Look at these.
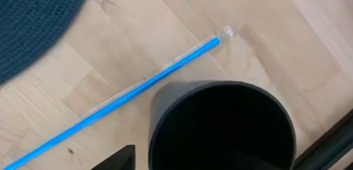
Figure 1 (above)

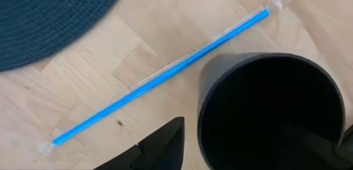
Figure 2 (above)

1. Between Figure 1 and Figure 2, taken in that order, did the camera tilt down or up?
down
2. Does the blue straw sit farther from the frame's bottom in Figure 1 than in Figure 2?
no
